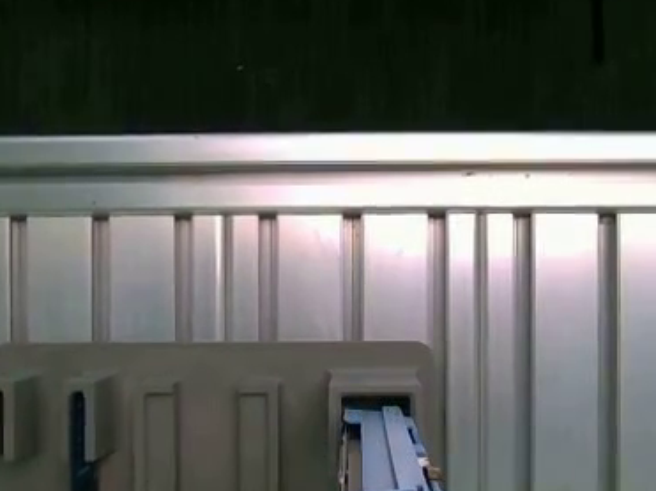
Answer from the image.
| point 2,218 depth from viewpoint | 34 cm |
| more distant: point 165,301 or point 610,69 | point 610,69 |
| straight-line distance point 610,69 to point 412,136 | 96 cm |
